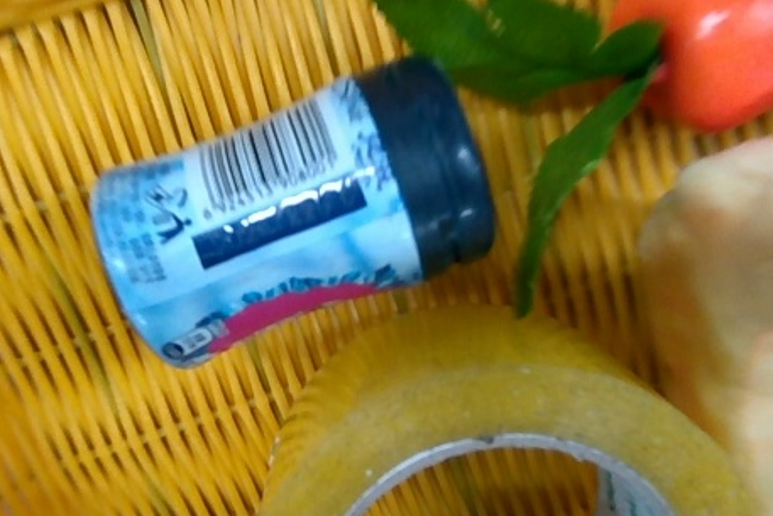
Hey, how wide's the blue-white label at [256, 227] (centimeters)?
3.9 cm
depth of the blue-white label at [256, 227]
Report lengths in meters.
0.129 m
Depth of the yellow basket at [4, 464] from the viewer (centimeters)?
18.6 cm
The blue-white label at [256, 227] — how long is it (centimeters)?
5.9 cm
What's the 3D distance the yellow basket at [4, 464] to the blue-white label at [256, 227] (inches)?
4.5 in
